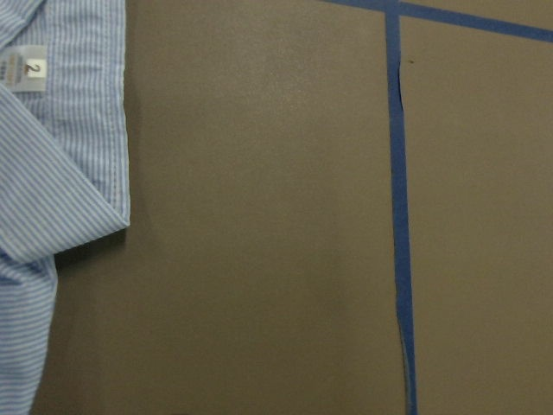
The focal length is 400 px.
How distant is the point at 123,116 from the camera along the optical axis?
0.720ft

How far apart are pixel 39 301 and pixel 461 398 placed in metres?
0.23

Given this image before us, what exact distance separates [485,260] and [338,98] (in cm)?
13.6

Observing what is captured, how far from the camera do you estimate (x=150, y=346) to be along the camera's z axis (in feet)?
0.67

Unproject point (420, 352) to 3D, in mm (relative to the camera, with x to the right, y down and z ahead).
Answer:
(82, 84, 228)

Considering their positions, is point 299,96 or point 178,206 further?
point 299,96

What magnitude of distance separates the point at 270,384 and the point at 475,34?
264 millimetres

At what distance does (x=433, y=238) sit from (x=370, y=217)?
1.67 inches

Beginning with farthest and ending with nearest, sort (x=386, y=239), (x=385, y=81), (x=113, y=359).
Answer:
1. (x=385, y=81)
2. (x=386, y=239)
3. (x=113, y=359)

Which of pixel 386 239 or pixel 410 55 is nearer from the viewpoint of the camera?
pixel 386 239

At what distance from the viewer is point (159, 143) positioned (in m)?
0.23

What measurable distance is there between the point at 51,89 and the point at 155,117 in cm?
5.5

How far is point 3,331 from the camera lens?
190mm

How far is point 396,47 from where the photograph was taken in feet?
0.87

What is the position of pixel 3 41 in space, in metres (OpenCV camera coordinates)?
(-0.149, -0.090, 0.216)

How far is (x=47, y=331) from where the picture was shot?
195mm

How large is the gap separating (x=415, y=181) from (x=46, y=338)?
0.22 metres

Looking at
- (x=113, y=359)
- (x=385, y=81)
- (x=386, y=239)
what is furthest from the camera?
(x=385, y=81)

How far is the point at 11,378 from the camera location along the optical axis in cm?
18.8

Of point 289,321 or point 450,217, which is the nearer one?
point 289,321

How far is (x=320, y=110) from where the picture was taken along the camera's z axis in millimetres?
247

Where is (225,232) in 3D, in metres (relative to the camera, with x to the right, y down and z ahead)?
(-0.029, 0.014, 0.222)

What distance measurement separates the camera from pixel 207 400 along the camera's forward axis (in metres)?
0.20
